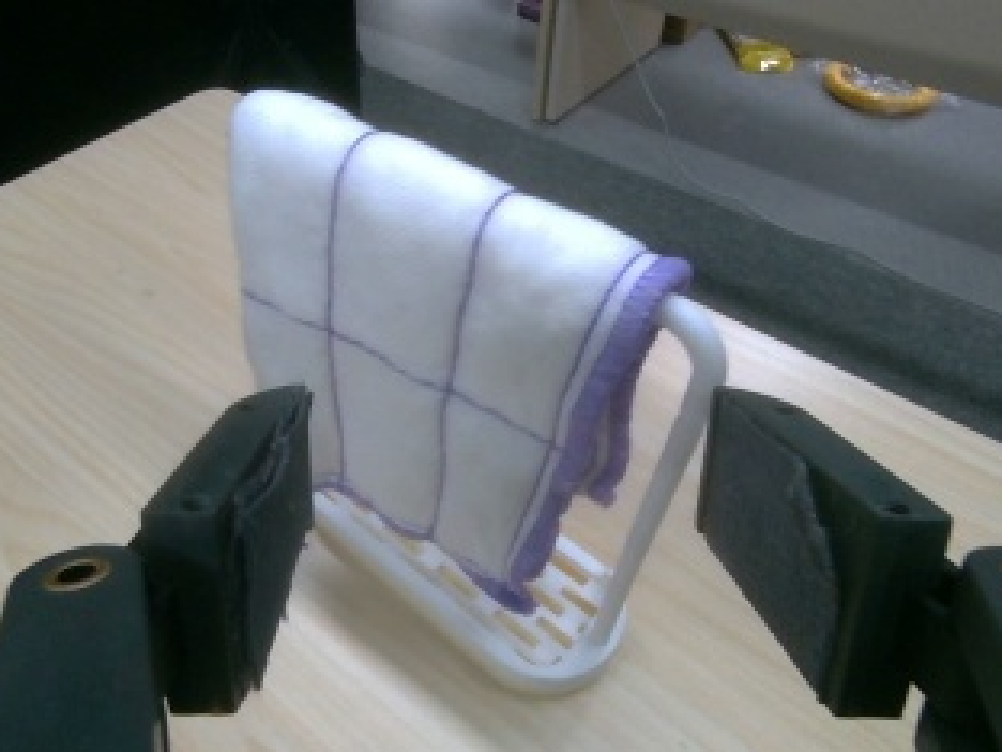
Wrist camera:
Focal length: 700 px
To fit around the cloth, the fingers should spread 131 millimeters.
From the look of it, the cloth is 200 millimeters from the camera.
